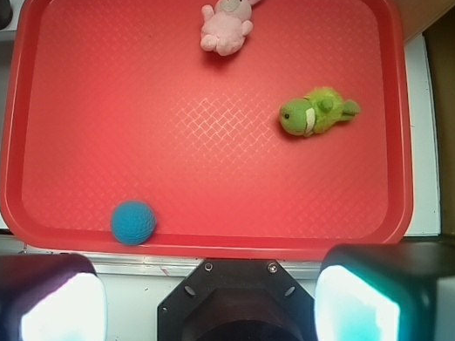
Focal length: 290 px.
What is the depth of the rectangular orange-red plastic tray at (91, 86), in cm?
30.1
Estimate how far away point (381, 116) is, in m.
0.298
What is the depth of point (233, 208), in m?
0.290
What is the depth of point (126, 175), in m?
0.295
